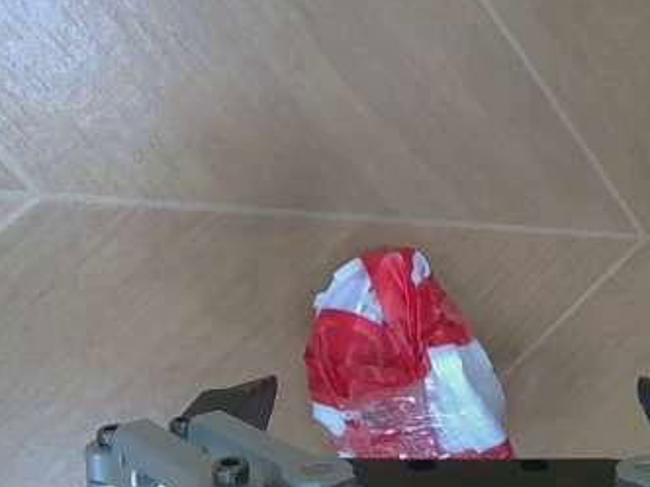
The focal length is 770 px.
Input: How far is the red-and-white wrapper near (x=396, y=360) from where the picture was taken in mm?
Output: 229
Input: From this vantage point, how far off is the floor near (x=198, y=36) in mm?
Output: 231
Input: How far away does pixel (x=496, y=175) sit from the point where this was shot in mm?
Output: 257
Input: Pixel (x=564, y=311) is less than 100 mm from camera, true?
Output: No.
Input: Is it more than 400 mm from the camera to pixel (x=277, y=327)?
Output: No.
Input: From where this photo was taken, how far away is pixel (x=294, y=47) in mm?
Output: 237
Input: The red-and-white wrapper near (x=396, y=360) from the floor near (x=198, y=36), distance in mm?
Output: 113
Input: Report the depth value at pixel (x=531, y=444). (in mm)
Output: 274
